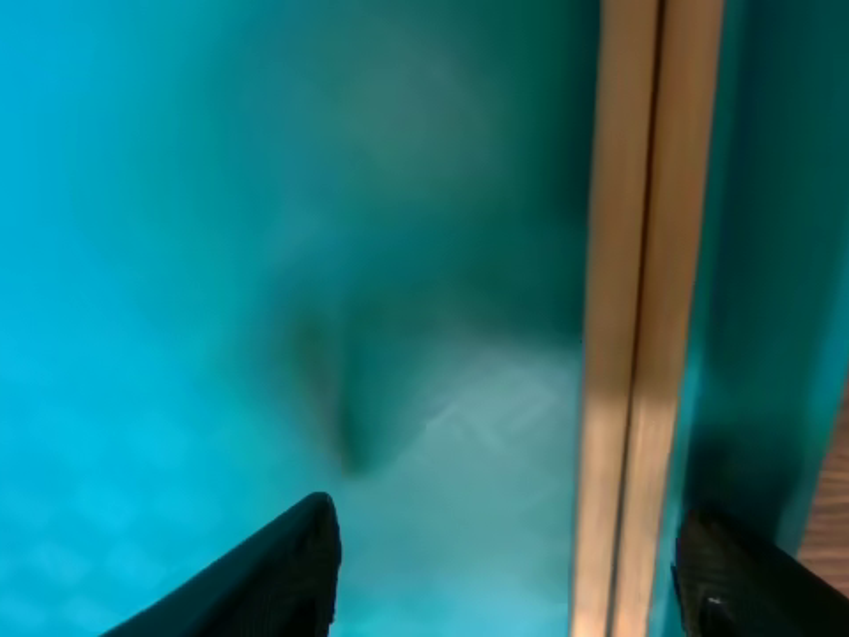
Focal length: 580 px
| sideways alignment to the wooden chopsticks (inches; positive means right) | 0.8 |
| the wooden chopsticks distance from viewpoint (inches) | 3.2 |
